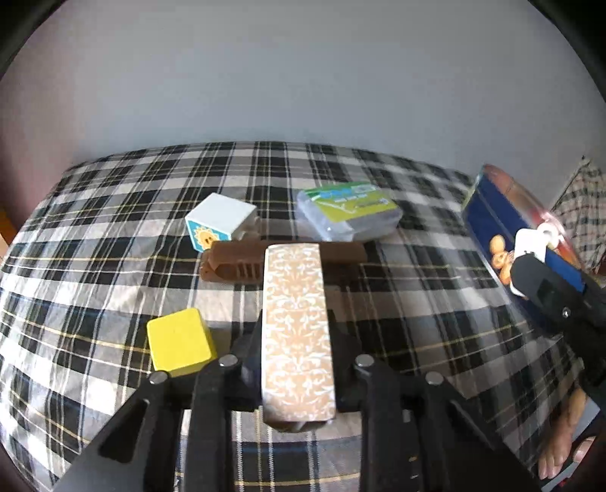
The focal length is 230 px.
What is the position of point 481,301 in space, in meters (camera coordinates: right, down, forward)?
(0.167, 0.038, 0.158)

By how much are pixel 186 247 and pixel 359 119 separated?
29.0 centimetres

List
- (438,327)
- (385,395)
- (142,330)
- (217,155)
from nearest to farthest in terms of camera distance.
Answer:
(385,395) → (142,330) → (438,327) → (217,155)

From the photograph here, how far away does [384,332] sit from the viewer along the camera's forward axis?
0.135 m

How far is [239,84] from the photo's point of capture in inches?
9.25

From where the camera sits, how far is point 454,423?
0.150ft

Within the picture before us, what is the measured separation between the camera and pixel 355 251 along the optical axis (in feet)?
0.454

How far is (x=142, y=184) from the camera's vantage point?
21.1 centimetres

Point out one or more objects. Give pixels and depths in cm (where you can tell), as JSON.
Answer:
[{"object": "charger", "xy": [530, 242]}, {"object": "tin", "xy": [492, 219], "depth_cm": 17.5}, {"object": "white sun cube", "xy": [219, 221], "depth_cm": 13.8}, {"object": "yellow cube", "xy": [180, 341], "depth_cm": 9.4}, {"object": "green-labelled plastic box", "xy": [348, 215], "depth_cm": 16.4}]

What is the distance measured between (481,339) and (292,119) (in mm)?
337

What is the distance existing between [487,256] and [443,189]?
142 mm

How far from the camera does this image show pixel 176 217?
0.596 ft

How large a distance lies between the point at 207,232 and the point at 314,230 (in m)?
0.085

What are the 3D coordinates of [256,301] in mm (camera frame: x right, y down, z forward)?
(-25, 26, 141)

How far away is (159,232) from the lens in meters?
0.168

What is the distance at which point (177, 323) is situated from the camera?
0.099 meters

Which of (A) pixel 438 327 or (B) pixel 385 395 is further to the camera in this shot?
(A) pixel 438 327
